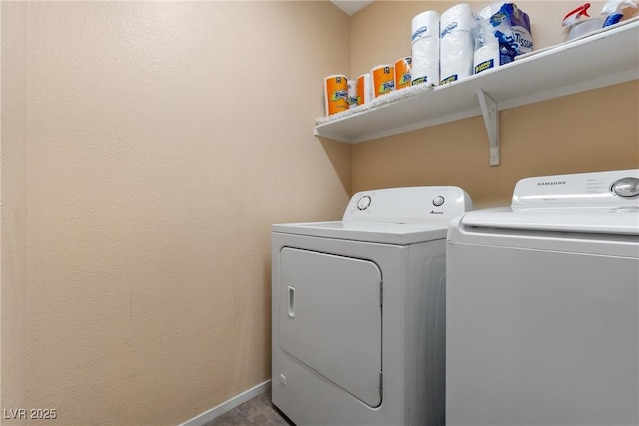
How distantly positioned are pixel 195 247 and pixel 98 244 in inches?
13.7

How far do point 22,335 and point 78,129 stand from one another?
696mm

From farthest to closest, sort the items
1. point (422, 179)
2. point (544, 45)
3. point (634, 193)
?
1. point (422, 179)
2. point (544, 45)
3. point (634, 193)

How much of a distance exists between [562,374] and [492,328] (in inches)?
5.6

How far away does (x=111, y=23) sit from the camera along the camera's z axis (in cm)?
106

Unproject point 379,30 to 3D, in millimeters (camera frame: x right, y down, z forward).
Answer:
(398, -1199, 1857)

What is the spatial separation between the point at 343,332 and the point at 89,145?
115cm

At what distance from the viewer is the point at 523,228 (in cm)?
65

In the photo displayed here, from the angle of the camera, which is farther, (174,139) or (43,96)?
(174,139)

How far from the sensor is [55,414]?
95cm

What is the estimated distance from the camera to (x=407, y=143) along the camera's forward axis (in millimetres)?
1730

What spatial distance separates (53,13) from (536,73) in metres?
1.75

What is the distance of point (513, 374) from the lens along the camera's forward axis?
2.15 feet

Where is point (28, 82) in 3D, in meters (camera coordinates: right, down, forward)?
(-0.94, -0.42, 0.91)

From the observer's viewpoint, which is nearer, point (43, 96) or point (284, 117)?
point (43, 96)

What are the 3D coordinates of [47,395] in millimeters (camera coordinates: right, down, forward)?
(-905, 606, 939)

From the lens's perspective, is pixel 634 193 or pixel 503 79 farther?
pixel 503 79

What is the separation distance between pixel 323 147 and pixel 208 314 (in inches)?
46.7

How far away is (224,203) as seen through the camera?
4.49 ft

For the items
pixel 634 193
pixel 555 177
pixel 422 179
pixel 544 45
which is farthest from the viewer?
pixel 422 179

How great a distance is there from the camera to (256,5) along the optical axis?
1.49 meters

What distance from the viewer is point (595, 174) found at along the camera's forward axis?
3.19 feet

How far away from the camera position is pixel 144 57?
1.14 m
